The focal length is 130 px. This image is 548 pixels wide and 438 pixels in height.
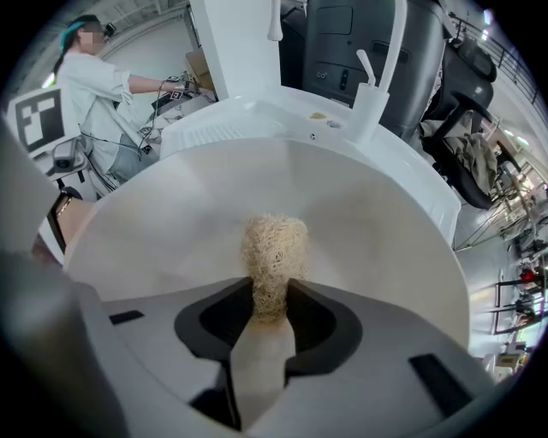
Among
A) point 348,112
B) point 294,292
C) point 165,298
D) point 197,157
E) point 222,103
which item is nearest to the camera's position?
point 165,298

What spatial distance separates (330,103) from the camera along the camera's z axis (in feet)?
0.941

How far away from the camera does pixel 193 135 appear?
32.3cm

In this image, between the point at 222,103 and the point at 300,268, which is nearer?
the point at 300,268

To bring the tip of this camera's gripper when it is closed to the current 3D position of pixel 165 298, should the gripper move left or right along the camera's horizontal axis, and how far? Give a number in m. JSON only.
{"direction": "left", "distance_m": 0.053}

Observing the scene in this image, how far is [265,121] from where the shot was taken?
371 millimetres

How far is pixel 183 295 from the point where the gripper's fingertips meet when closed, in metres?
0.065

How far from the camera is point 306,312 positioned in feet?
0.246

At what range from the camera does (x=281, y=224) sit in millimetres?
103

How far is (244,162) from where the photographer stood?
13.0 cm

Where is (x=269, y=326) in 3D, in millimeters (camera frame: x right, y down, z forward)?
(-3, 109, 104)

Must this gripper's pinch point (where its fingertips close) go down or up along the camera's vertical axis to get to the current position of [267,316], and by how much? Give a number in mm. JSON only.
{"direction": "down", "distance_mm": 41}

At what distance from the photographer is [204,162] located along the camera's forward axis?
0.118 meters

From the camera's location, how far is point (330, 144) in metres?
0.260

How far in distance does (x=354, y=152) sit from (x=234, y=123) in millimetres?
372

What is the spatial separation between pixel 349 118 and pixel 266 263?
308mm

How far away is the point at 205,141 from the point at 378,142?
1.394 feet

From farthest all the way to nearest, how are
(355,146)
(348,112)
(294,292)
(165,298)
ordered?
(348,112) → (355,146) → (294,292) → (165,298)

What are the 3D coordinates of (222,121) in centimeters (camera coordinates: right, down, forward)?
(-17.2, -32.3, 37.2)

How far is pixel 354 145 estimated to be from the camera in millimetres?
217

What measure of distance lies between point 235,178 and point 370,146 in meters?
0.266

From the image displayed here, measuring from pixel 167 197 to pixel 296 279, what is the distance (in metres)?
0.147

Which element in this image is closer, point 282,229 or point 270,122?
point 282,229

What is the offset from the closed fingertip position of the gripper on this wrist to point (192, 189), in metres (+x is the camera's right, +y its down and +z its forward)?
(-0.079, -0.081, 0.018)

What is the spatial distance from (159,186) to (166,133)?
403 mm

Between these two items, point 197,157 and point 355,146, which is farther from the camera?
point 355,146

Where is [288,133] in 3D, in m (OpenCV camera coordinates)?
(0.047, -0.246, 0.350)
